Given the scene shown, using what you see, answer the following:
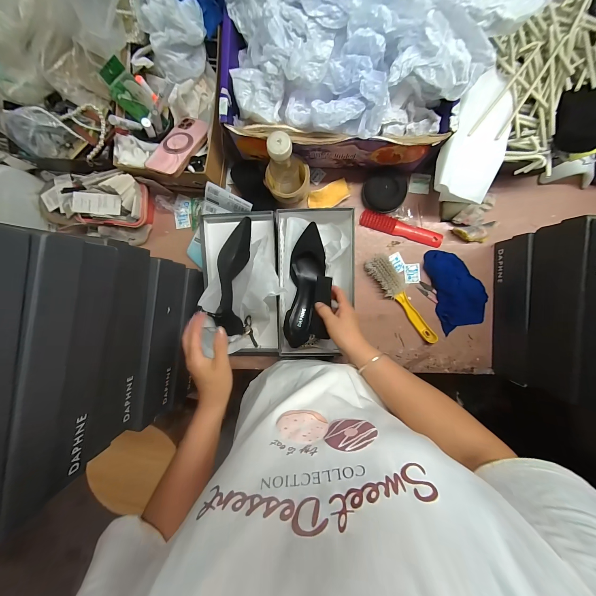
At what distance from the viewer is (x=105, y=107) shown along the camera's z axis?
1.576 ft

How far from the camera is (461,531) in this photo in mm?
173

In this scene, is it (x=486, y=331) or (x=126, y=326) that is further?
(x=486, y=331)

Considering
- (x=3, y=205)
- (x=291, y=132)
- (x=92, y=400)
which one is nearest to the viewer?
(x=92, y=400)

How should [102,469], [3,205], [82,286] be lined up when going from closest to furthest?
1. [82,286]
2. [3,205]
3. [102,469]

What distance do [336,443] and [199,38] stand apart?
0.68 metres

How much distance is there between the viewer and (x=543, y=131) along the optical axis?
44.7cm

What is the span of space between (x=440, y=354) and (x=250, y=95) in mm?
641

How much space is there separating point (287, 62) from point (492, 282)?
1.911 feet

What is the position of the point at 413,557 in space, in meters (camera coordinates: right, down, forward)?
(0.075, 0.168, 0.162)

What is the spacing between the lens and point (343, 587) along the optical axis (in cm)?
15.6

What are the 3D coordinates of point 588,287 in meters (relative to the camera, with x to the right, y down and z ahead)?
(0.441, -0.016, 0.381)

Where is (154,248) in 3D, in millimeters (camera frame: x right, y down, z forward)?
(-345, -118, 604)

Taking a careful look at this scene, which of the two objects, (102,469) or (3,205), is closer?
(3,205)

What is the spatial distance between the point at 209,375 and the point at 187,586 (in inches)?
9.05

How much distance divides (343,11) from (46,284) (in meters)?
0.56

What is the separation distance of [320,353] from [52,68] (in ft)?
2.33

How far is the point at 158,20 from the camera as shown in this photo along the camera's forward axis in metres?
0.43

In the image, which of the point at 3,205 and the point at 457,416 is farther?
the point at 3,205

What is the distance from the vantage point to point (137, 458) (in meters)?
0.77

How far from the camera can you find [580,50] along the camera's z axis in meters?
0.43

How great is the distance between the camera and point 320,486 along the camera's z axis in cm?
21.5

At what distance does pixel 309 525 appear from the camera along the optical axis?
0.19m
